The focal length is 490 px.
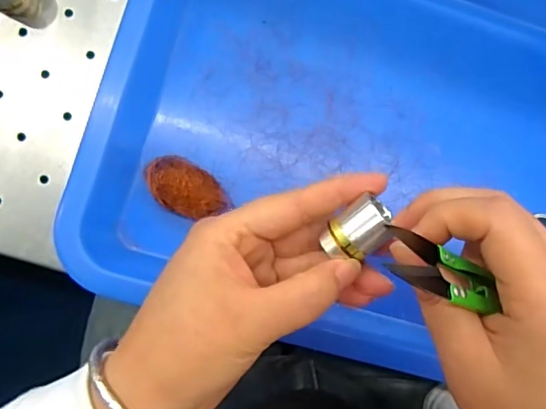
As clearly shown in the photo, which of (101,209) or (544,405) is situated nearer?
(544,405)

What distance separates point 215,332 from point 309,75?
17.8 cm

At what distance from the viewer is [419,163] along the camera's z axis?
0.306 meters

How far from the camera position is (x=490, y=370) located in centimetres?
17.0

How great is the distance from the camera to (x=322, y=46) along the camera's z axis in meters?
0.309

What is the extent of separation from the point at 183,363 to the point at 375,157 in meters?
0.170

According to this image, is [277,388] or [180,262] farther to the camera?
[277,388]

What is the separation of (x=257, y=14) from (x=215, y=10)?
0.025 m

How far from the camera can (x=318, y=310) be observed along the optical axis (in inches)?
7.82

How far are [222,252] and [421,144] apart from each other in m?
0.161

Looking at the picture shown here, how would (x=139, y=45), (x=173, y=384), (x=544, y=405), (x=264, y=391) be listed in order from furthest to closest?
(x=264, y=391) → (x=139, y=45) → (x=173, y=384) → (x=544, y=405)

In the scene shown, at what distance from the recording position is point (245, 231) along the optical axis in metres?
0.214

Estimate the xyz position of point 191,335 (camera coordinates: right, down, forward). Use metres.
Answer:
(-0.030, 0.050, 0.197)

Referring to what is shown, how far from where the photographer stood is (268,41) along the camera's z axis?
0.310 meters

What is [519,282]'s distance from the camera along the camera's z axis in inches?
6.17

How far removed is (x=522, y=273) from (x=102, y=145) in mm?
225

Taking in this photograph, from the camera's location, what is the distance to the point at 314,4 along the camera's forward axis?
1.017 feet

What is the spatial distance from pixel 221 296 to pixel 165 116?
145mm

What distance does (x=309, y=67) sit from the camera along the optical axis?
309 millimetres

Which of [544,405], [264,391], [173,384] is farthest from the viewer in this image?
[264,391]

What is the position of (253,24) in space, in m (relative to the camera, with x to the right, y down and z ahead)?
(-0.011, -0.112, 0.311)

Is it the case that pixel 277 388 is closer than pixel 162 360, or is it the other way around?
pixel 162 360

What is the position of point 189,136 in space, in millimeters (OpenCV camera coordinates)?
(-49, -41, 309)
